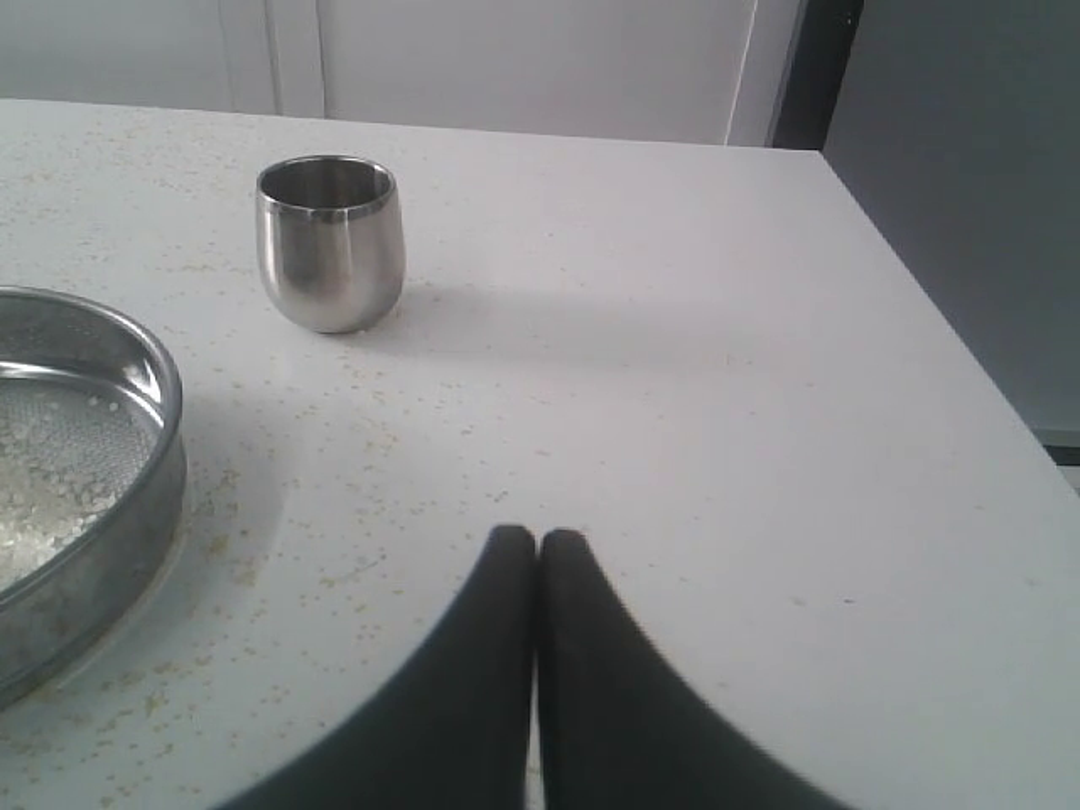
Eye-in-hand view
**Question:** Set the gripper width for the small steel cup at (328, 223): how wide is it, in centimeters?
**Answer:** Roughly 7.3 cm.

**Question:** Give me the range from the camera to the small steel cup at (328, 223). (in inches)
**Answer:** The small steel cup at (328, 223) sits about 16.0 in away.

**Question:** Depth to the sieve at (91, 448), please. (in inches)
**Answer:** I'd estimate 14.3 in.

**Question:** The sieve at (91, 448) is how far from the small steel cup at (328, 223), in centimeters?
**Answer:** It's about 14.5 cm.

